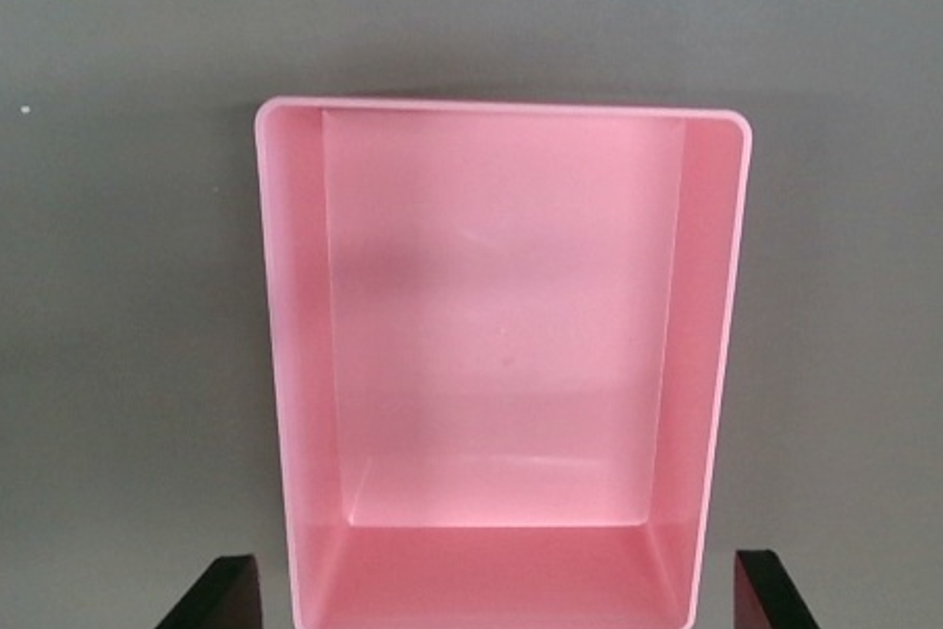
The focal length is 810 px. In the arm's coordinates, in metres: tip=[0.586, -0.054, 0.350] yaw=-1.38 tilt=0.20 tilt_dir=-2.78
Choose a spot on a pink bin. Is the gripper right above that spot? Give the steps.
Pink bin: at (501, 279)
Going straight down, the gripper lands at: (507, 195)
Error right in the image ≈ -0.005 m
Error up in the image ≈ -0.054 m
Image right, in the arm's axes = (cos(yaw), sin(yaw)) = (cos(-1.38), sin(-1.38)) = (0.190, -0.982)
Image up, in the arm's axes = (-sin(yaw), cos(yaw)) = (0.982, 0.190)
Move = error right × image right + error up × image up = -0.005 × (0.190, -0.982) + (-0.054) × (0.982, 0.190) = (-0.054, -0.005) m
Goal = tip + move = (0.586, -0.054) + (-0.054, -0.005) = (0.532, -0.059) m
Length of the move = √((-0.054)² + (-0.005)²) = 0.054 m
Lined up (within 0.02 m)? 0.054 ≥ 0.02, so no
